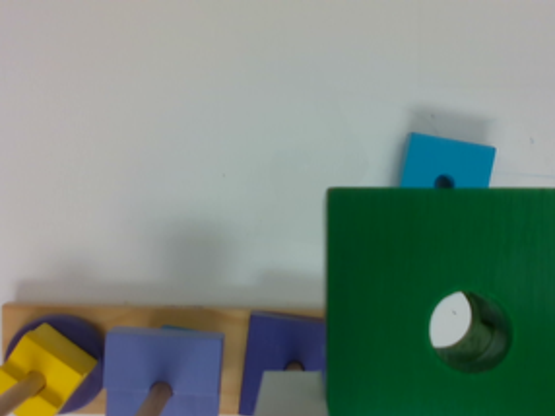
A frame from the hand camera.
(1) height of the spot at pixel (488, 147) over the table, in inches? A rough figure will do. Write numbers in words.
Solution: One inch
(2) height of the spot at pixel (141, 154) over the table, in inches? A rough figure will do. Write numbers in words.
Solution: Zero inches
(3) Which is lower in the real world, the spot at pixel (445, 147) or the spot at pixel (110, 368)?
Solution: The spot at pixel (445, 147)
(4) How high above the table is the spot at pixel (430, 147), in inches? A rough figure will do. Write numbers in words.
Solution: One inch
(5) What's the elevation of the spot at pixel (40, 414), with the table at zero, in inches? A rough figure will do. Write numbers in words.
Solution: Three inches
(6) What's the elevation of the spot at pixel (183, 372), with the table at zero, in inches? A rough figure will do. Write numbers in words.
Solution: Three inches
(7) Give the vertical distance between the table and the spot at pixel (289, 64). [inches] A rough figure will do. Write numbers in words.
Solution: Zero inches
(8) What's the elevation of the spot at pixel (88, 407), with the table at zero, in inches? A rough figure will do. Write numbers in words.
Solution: One inch
